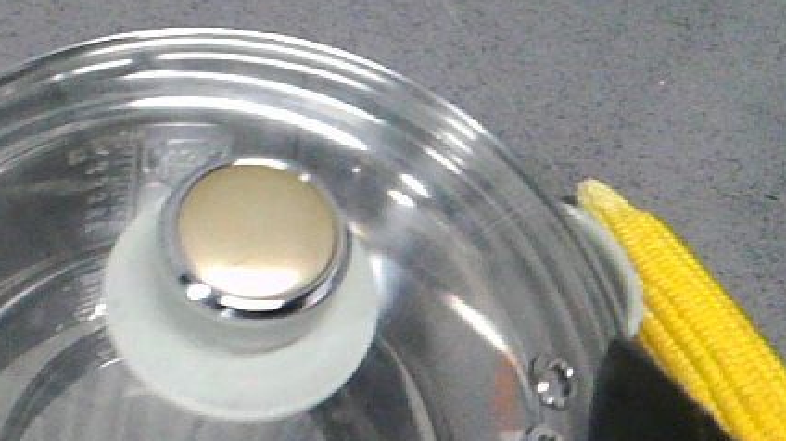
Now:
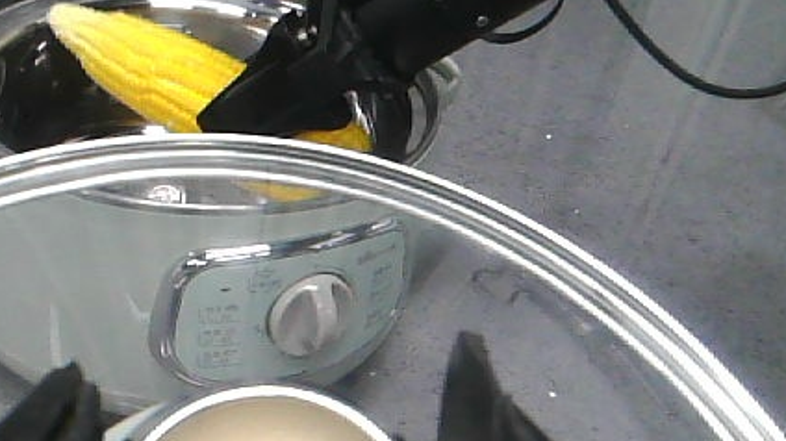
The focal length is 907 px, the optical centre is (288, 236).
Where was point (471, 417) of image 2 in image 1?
on the gripper
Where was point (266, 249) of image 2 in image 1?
out of view
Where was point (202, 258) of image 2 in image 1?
out of view
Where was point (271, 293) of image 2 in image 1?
out of view
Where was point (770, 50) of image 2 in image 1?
out of view
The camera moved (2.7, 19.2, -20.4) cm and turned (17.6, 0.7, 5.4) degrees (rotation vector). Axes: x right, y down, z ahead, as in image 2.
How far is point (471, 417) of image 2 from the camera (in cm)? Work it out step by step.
Match in image 1: it moves with the camera, so can't triangulate
Depth by eye ≈ 10.9 cm
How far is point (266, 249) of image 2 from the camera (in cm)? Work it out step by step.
Match in image 1: out of view, so can't triangulate
Depth by eye ≈ 35.7 cm
